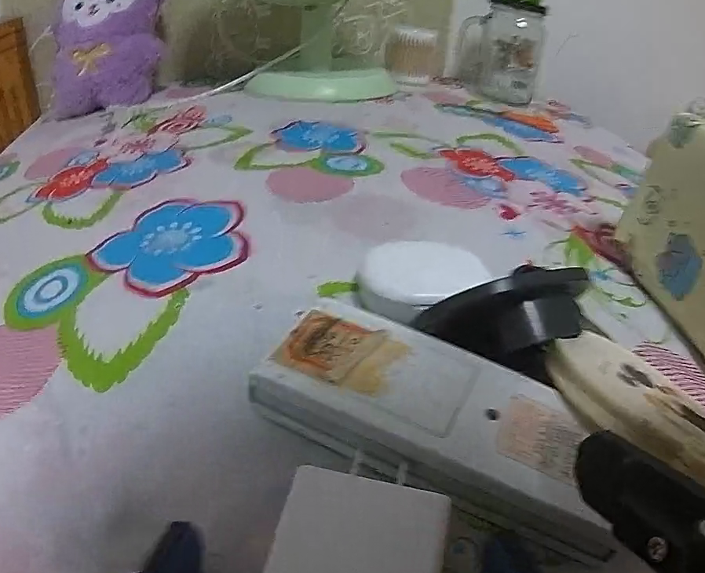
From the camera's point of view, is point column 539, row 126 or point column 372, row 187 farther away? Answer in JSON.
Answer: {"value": "point column 539, row 126"}
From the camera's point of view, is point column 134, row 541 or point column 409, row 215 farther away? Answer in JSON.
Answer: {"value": "point column 409, row 215"}
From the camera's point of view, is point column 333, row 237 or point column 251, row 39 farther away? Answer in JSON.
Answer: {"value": "point column 251, row 39"}
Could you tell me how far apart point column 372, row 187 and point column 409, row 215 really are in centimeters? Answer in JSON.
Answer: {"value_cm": 4}
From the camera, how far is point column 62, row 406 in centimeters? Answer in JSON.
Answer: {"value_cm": 15}
